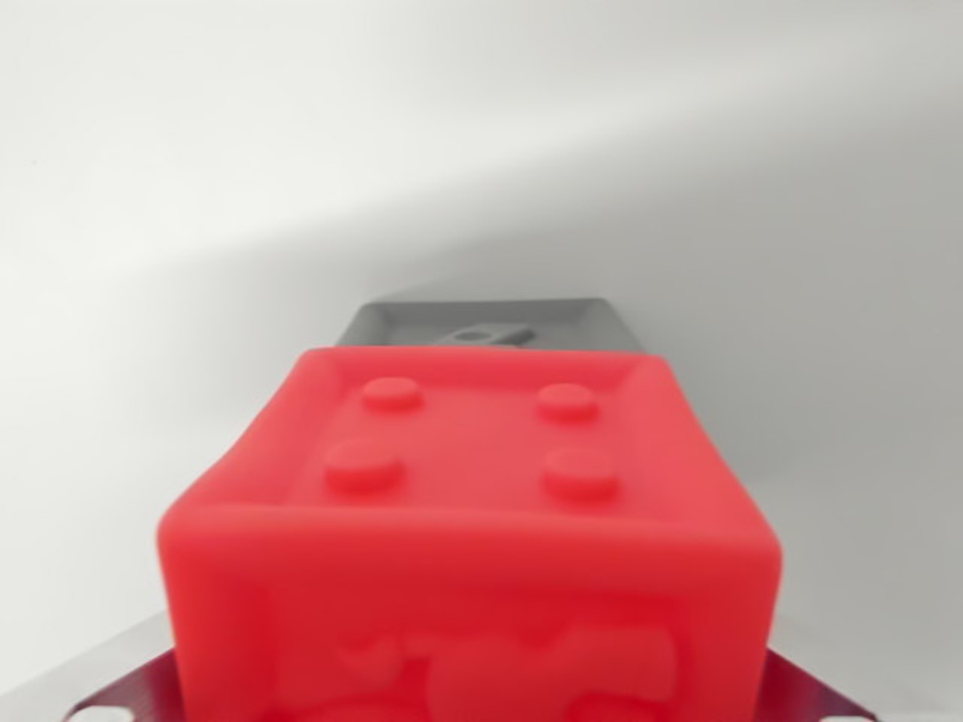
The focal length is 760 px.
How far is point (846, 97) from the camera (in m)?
0.150
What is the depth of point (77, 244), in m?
0.159
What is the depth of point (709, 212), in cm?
15.7
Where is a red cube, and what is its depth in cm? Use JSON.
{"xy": [443, 534], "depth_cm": 6.7}
